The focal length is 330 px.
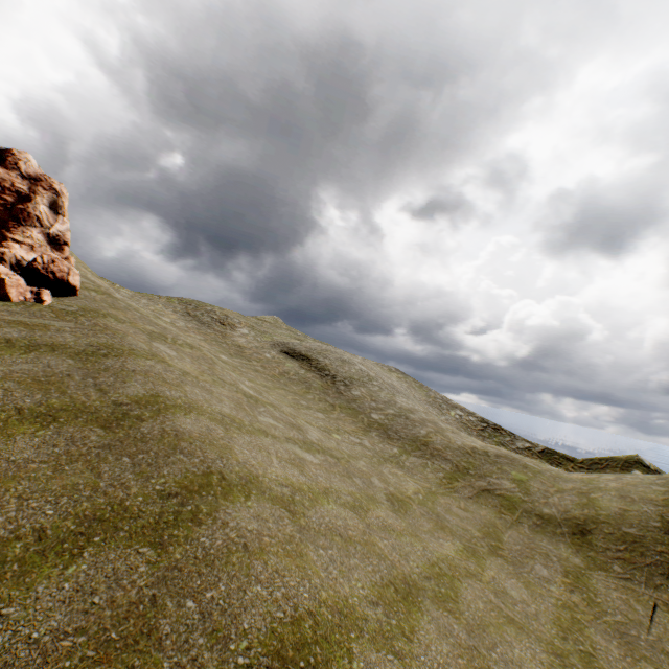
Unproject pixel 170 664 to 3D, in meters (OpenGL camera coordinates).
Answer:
(-2.00, -4.04, -4.10)

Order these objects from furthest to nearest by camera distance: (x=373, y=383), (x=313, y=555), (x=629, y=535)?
(x=373, y=383), (x=629, y=535), (x=313, y=555)

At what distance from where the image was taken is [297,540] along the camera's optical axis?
6848 mm

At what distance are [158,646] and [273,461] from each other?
5.43 metres

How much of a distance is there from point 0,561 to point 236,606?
10.5 feet

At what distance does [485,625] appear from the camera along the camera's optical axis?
324 inches

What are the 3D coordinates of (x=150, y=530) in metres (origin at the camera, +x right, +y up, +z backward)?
(-3.05, -3.24, -5.53)

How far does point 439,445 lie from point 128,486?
19.7 metres

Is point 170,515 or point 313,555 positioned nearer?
point 170,515

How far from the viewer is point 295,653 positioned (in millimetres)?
4672

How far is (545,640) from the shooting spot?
8859mm

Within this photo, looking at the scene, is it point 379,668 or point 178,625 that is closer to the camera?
point 178,625

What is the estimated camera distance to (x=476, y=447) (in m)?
22.5

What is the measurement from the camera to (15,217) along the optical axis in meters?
13.7

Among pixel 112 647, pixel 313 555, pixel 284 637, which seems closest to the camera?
pixel 112 647

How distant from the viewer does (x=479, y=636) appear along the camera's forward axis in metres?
7.75

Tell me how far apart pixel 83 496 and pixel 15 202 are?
15206mm

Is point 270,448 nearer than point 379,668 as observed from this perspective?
No

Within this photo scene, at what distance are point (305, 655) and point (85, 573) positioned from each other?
3.29 metres

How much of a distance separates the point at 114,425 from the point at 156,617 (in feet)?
13.9

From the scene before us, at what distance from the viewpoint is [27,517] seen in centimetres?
506

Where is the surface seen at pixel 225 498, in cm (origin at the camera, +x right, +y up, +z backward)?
(-217, -325, -665)

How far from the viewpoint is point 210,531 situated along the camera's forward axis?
5.87 metres
